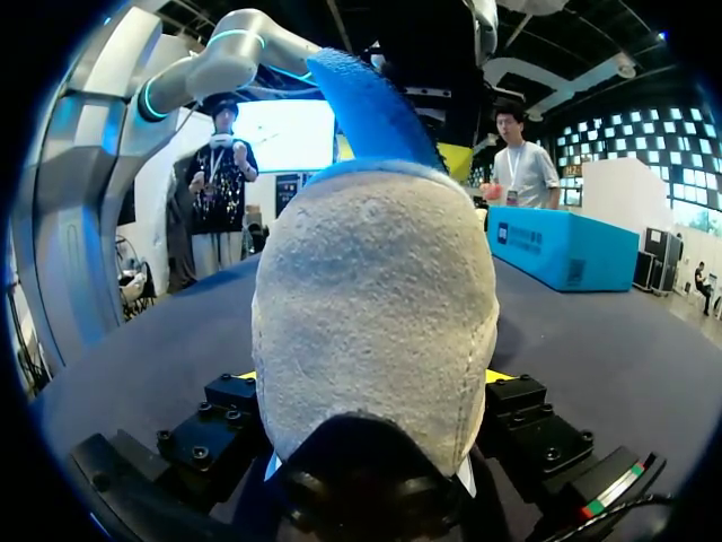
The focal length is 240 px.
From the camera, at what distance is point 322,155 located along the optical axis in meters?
1.68

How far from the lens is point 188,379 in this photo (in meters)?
0.13

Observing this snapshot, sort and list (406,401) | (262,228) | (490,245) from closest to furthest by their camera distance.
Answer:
1. (406,401)
2. (490,245)
3. (262,228)

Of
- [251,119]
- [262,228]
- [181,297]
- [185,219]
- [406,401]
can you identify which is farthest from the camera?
[262,228]

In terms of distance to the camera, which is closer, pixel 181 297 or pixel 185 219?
pixel 181 297

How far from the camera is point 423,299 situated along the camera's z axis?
51 mm

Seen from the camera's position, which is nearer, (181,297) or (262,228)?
(181,297)

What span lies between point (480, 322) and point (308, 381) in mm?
44

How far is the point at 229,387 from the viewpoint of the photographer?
69 millimetres

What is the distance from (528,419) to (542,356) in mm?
159

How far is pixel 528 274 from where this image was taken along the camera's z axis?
433 mm

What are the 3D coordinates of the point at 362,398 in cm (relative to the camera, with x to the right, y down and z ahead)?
(-0.3, 2.6, 4.7)

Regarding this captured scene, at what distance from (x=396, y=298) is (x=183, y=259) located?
3.08 meters

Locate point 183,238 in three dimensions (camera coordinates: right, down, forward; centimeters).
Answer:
(-229.2, -46.1, 209.5)

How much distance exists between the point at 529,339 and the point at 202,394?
0.954ft

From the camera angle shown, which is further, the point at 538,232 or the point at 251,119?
the point at 251,119

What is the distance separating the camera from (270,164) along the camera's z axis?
1.62 metres

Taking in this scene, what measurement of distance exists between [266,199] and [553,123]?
23.270ft

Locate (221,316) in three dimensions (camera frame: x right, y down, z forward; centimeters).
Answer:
(-17.8, 4.5, 22.9)

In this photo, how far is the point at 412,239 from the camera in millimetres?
52

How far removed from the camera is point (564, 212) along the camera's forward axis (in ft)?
1.00

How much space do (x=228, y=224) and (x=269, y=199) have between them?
2.93m

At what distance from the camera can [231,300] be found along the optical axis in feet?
0.90
